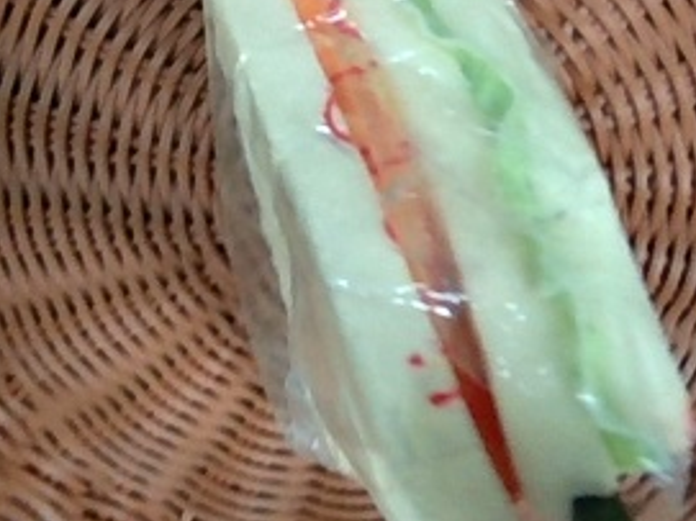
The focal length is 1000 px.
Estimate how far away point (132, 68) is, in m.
0.23
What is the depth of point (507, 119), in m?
0.15
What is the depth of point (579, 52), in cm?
22.5
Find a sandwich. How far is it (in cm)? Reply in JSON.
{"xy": [478, 355], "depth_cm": 14.0}
